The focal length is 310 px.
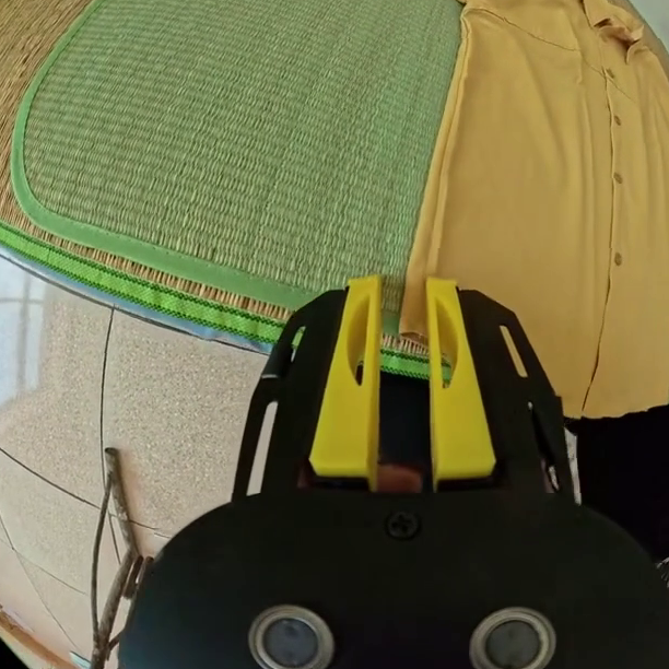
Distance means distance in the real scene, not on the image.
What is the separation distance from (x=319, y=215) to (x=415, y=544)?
0.23 meters

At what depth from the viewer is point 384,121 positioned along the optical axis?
9.25 inches

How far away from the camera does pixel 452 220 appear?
0.824 feet

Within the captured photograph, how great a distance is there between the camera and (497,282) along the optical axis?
10.44 inches

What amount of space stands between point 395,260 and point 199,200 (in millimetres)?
168

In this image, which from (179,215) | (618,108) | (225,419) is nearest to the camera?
(179,215)

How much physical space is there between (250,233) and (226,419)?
2.891ft

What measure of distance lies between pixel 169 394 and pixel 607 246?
1.15 m

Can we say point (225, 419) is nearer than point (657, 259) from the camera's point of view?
No

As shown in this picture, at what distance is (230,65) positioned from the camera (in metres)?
0.20

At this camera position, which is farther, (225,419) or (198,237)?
(225,419)

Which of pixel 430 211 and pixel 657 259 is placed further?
pixel 657 259

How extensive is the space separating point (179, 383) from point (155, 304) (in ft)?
2.67

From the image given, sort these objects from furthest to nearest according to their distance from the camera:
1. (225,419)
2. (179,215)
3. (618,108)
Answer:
(225,419) → (618,108) → (179,215)

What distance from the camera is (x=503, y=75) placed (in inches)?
9.53

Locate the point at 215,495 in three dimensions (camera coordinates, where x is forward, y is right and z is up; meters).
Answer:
(1.004, -0.439, -0.570)

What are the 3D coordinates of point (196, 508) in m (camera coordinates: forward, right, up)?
(0.992, -0.523, -0.629)

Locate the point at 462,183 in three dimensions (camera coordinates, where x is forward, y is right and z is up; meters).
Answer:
(0.250, 0.118, 0.143)

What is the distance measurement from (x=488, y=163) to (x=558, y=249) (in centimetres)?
13.0

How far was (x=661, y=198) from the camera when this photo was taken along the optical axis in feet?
1.02

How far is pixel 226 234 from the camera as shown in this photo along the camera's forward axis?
0.743 ft

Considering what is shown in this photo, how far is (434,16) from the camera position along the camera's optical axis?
8.55 inches

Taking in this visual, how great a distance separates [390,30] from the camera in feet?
0.71
